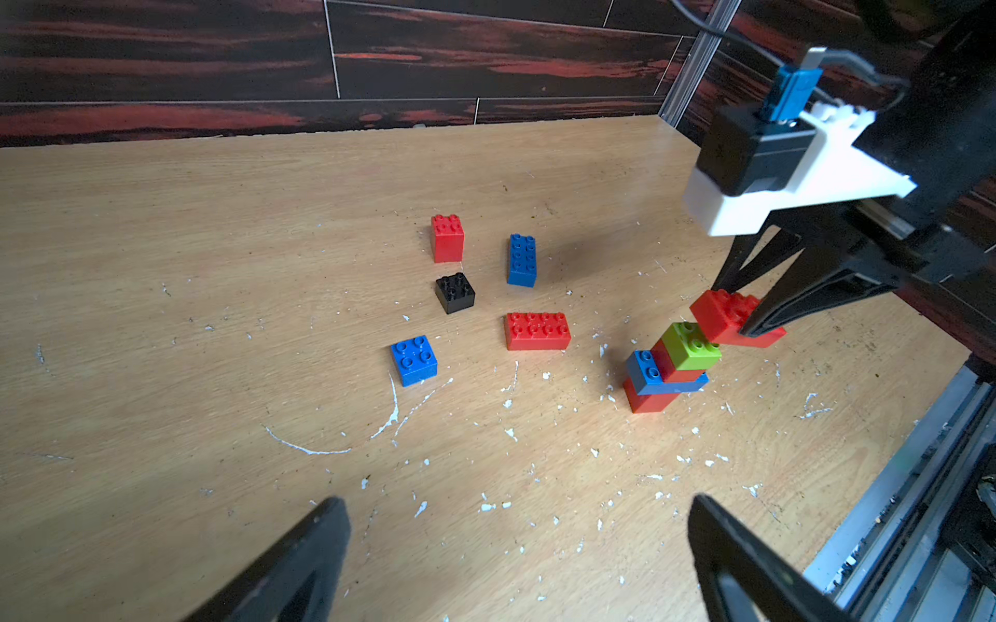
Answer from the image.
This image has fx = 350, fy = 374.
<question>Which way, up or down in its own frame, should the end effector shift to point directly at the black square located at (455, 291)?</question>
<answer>It's down.</answer>
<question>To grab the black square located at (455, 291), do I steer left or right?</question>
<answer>I'd say left.</answer>
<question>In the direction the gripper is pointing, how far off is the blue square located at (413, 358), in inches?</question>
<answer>Something like 7.5 in.</answer>
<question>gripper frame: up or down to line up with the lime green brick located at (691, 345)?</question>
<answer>The gripper should go down.</answer>
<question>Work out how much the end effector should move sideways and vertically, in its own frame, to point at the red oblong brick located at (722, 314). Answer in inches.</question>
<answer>Shift 5.7 in right and 0.8 in down.</answer>
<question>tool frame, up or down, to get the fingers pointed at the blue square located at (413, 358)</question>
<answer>Shift down.</answer>
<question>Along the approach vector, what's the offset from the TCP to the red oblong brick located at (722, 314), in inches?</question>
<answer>Approx. 5.9 in.</answer>
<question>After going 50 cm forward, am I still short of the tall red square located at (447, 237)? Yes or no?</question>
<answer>No</answer>
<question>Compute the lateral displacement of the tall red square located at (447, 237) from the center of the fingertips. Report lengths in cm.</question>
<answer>My estimate is 6.6 cm left.</answer>
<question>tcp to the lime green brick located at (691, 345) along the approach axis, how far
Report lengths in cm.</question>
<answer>16.9 cm more.</answer>
